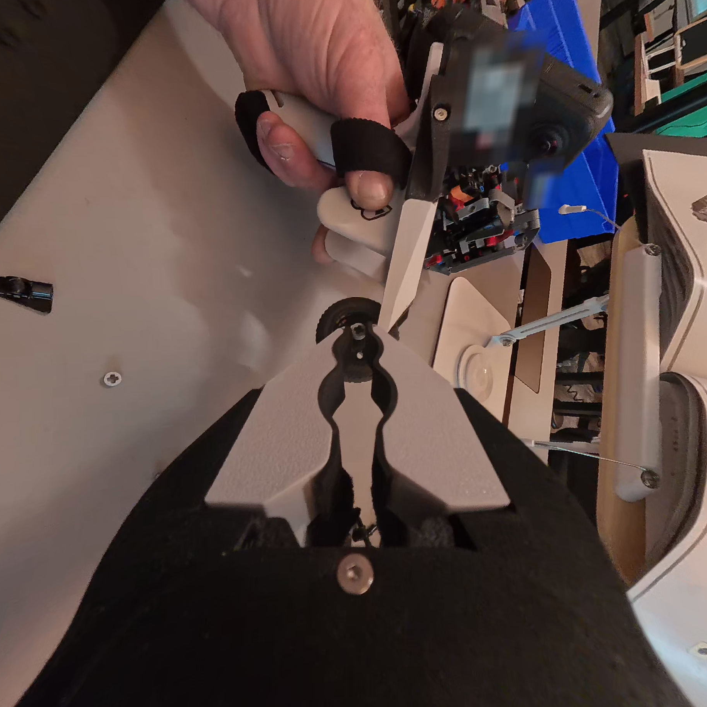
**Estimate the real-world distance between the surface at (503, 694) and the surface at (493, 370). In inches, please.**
They're about 16.4 in apart.

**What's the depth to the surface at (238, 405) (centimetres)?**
Maybe 8.8 cm.

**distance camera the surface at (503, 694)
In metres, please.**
The camera is 0.037 m from the surface at (503, 694).

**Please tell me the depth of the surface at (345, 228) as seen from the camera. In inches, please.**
It's 6.2 in away.

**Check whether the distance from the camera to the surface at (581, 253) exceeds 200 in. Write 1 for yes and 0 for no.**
0

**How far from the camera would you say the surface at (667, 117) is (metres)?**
Its depth is about 0.747 m.

